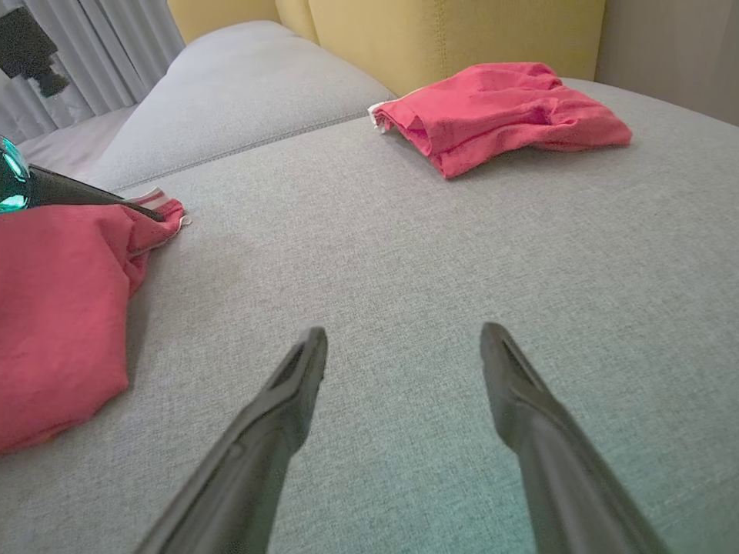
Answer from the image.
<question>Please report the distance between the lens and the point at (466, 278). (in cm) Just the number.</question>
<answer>20.7</answer>
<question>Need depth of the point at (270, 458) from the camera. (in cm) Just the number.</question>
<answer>7.0</answer>
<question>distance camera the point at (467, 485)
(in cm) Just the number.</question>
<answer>13.7</answer>
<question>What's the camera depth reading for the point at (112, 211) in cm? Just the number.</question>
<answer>24.5</answer>
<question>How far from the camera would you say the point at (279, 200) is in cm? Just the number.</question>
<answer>30.5</answer>
